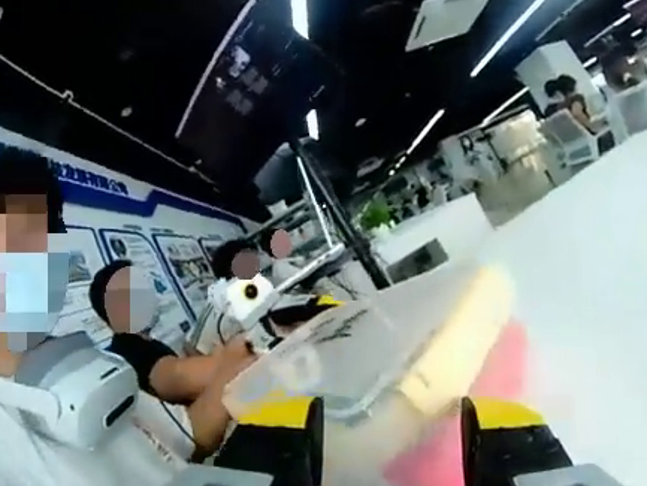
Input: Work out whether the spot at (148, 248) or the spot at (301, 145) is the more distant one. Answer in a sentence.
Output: In terms of distance to the camera, between the spot at (148, 248) and the spot at (301, 145) the larger belongs to the spot at (148, 248).
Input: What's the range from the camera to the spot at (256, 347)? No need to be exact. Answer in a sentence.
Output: Seen from the camera, the spot at (256, 347) lies at a depth of 17 inches.
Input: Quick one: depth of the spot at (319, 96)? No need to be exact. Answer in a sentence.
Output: The distance between the lens and the spot at (319, 96) is 31 inches.
